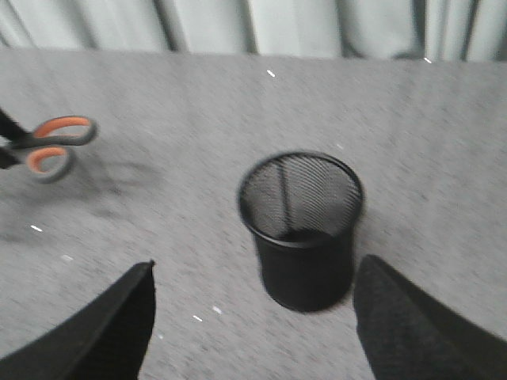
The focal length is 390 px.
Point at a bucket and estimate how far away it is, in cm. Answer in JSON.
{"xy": [301, 226], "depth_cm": 34.9}
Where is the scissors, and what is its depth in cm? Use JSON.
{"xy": [50, 142], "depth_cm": 37.1}
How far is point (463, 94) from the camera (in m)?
0.478
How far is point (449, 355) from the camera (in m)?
0.065
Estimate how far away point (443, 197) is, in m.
0.374
